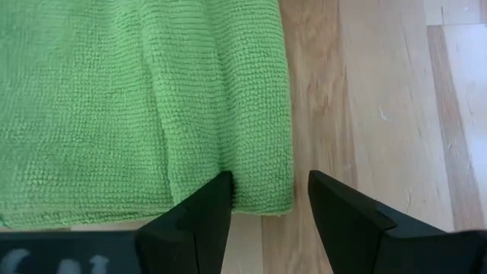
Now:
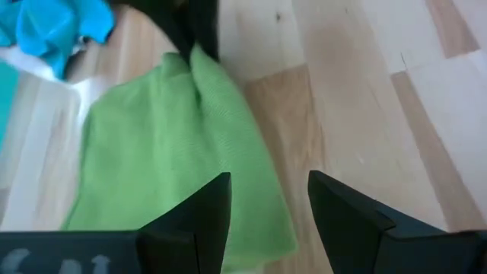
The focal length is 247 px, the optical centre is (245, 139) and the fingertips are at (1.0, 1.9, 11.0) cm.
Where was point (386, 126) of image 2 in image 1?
[413, 85]
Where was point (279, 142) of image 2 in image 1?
[295, 74]
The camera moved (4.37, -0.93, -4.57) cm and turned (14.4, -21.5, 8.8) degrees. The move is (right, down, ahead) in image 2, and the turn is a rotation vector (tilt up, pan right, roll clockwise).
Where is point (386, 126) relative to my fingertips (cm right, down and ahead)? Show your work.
Match in image 1: (413, 85)
Lens distortion: small
With the camera's turn undone = (413, 85) rotated by (-14.4, 21.5, -8.8) degrees = (579, 96)
Shift in x = 579 - 386 = 193 px
Pixels from centre = 579 - 245 = 334 px
Depth = (focal length * move right - pixels from centre * move ahead) / shift = (247 * 4.37 - 334 * (-4.57)) / 193 = (1079.39 - (-1526.38)) / 193 = 2605.77 / 193 = 13.5 cm
Right of the camera = (x - centre x) * depth / focal length = (386 - 245) * 13.5 / 247 = 7.7 cm
Down from the camera = (y - centre y) * depth / focal length = (126 - 139) * 13.5 / 247 = -0.7 cm
Offset = (right, down, depth) - fingertips = (7.7, -0.7, 13.5) - (1.0, 1.9, 11.0) = (6.7, -2.6, 2.5) cm
Would the fingertips close on that exact spot? no
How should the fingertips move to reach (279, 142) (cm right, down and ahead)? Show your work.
Match in image 1: (295, 74)
Lens distortion: small
With the camera's turn undone = (295, 74) rotated by (-14.4, 21.5, -8.8) degrees = (393, 118)
Shift in x = 393 - 279 = 114 px
Pixels from centre = 393 - 245 = 148 px
Depth = (focal length * move right - pixels from centre * move ahead) / shift = (247 * 4.37 - 148 * (-4.57)) / 114 = (1079.39 - (-676.36)) / 114 = 1755.75 / 114 = 15.4 cm
Right of the camera = (x - centre x) * depth / focal length = (279 - 245) * 15.4 / 247 = 2.1 cm
Down from the camera = (y - centre y) * depth / focal length = (142 - 139) * 15.4 / 247 = 0.2 cm
Offset = (right, down, depth) - fingertips = (2.1, 0.2, 15.4) - (1.0, 1.9, 11.0) = (1.1, -1.7, 4.4) cm
Would the fingertips close on that exact spot? no
